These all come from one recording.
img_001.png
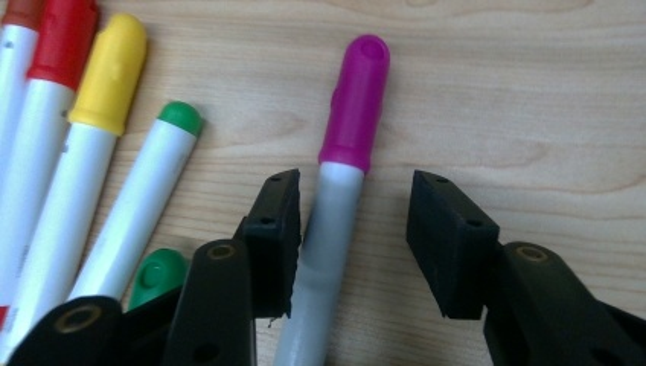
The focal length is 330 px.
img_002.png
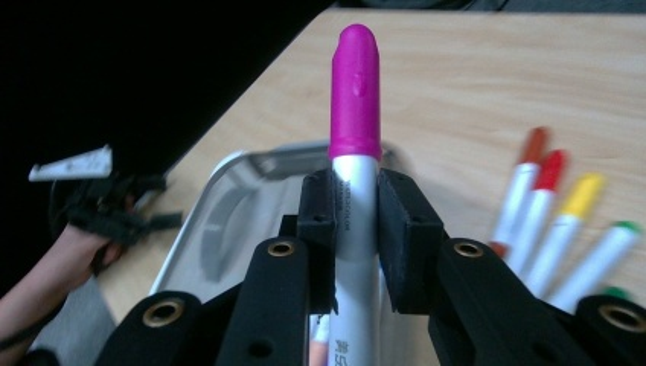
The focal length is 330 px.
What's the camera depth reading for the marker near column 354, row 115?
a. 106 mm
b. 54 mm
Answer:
a. 106 mm
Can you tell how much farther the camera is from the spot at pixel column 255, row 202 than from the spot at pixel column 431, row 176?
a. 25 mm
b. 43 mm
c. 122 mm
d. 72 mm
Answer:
d. 72 mm
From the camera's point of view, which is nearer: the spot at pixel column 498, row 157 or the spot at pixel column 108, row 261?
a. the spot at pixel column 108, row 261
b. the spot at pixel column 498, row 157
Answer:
b. the spot at pixel column 498, row 157
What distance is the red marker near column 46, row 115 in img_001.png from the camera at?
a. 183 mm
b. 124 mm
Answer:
b. 124 mm
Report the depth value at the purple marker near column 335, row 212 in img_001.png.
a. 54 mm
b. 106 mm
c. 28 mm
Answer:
b. 106 mm
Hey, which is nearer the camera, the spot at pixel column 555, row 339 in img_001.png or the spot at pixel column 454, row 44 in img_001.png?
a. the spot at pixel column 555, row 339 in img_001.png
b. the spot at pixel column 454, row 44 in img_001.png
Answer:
a. the spot at pixel column 555, row 339 in img_001.png
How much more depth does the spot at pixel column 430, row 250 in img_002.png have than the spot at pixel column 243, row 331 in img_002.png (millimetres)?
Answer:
24 mm
